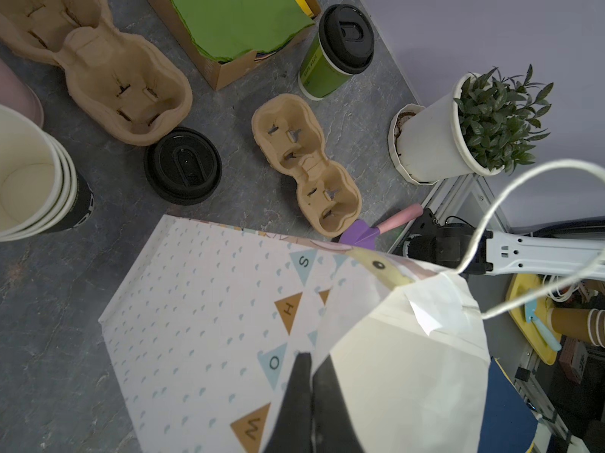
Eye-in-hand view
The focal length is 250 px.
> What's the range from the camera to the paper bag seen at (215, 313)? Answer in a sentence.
From the lens, the paper bag seen at (215, 313) is about 151 millimetres away.
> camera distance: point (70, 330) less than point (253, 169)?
Yes.
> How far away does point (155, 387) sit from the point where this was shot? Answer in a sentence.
In this image, the depth of point (155, 387) is roughly 157 millimetres.
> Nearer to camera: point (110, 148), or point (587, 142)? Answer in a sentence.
Of point (587, 142) and point (110, 148), the one nearer the lens is point (110, 148).
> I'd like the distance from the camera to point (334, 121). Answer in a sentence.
The camera sees point (334, 121) at a depth of 469 millimetres.
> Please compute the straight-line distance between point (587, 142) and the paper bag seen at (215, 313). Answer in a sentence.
The distance from point (587, 142) to the paper bag seen at (215, 313) is 689 millimetres.
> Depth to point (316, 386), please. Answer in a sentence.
Point (316, 386) lies at roughly 75 millimetres from the camera.
